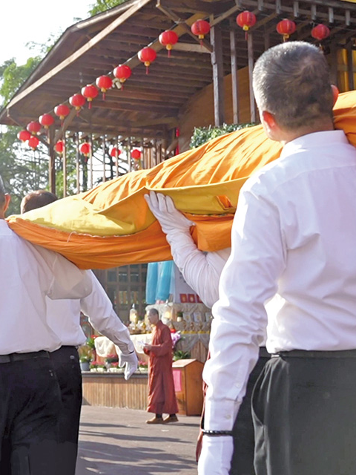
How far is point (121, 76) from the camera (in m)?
14.391
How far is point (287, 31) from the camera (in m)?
11.969
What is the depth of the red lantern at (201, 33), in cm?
1238.3
